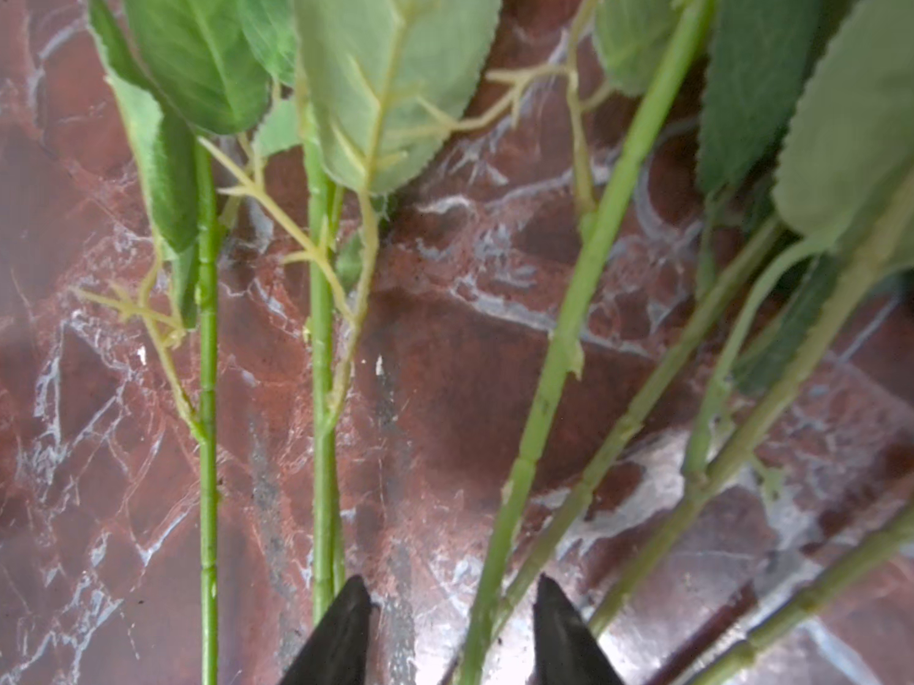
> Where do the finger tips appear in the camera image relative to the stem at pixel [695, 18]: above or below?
below
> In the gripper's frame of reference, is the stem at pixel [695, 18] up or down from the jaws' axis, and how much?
up 10 cm
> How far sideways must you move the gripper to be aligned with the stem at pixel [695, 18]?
right 4 cm
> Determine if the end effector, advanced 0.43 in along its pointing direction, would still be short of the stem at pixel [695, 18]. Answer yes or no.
yes
